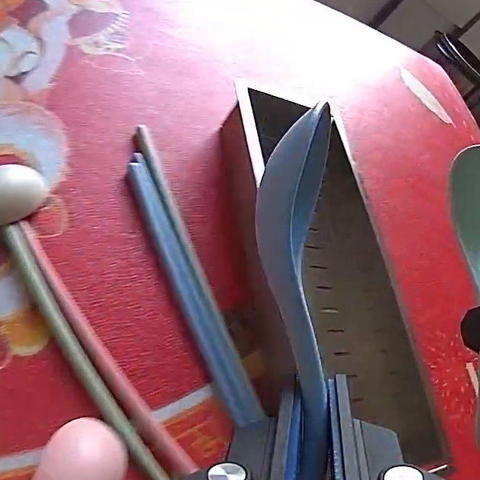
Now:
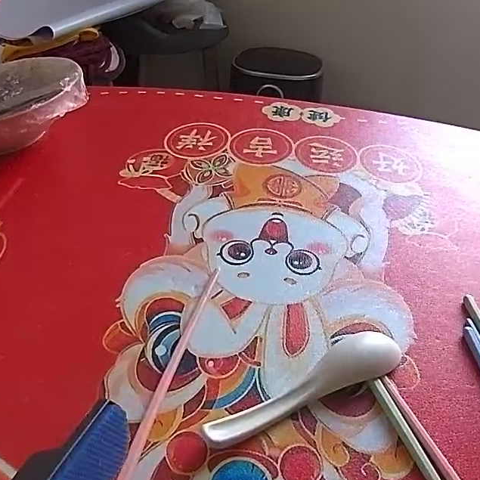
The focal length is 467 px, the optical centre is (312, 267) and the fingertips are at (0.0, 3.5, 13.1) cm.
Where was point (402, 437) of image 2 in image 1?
[37, 298]
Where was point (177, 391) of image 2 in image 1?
out of view
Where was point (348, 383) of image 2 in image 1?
out of view
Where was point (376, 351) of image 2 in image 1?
[13, 187]
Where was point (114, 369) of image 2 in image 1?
out of view
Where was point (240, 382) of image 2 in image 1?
out of view
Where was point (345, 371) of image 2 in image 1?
out of view
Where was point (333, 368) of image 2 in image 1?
out of view
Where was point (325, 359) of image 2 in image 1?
out of view
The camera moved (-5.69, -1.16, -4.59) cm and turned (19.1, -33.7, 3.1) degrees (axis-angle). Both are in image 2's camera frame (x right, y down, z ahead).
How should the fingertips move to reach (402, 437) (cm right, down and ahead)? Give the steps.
In image 1: (37, 298)
Lens distortion: too large to triangulate
Depth by eye ≈ 26.3 cm
Right of the camera ≈ 5.4 cm
Down from the camera ≈ 10.2 cm
Offset = (right, down, depth) − fingertips = (5.4, 10.2, 26.3) − (0.0, 3.5, 13.1) = (5.4, 6.7, 13.2) cm
Between the fingers? no
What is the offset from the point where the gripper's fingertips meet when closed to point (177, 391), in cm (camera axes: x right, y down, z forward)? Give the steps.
In image 1: out of view, so can't triangulate
Depth by eye ≈ 27.2 cm
Right of the camera ≈ -8.3 cm
Down from the camera ≈ 7.7 cm
Offset = (right, down, depth) − fingertips = (-8.3, 7.7, 27.2) − (0.0, 3.5, 13.1) = (-8.3, 4.2, 14.1) cm
Between the fingers? no
